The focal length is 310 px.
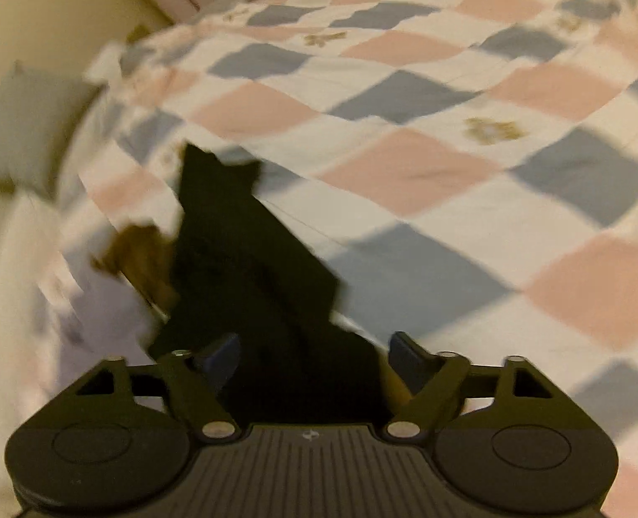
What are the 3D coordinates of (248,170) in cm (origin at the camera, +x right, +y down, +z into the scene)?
(-10.0, -12.6, 42.6)

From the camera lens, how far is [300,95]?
0.453 metres

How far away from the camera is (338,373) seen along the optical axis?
26.2 cm

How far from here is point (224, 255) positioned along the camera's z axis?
36.3 centimetres

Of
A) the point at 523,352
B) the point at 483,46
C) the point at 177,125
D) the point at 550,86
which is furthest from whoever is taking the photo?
the point at 177,125

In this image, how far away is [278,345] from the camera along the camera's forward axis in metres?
0.313

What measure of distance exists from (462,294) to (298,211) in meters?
0.213

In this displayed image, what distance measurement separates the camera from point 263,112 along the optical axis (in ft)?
1.512

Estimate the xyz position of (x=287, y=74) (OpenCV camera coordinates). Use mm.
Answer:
(-53, -326, 479)

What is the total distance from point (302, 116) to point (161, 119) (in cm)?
31.5

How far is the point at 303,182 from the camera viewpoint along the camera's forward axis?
39.3cm

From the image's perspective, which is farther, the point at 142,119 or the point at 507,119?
the point at 142,119

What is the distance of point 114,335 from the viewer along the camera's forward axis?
1.047ft

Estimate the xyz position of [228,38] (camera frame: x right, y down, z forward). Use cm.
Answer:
(-19.8, -49.8, 55.2)

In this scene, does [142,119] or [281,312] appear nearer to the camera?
[281,312]

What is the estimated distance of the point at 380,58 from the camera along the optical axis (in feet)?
1.404

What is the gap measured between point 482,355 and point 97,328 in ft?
1.466

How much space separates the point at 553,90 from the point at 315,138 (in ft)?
1.157

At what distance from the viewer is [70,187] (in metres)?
0.595

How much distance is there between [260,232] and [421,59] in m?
0.365

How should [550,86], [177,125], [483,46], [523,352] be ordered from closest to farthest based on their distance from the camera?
[523,352] < [550,86] < [483,46] < [177,125]

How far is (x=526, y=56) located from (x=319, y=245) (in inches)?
17.04

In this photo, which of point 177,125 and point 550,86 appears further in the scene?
point 177,125
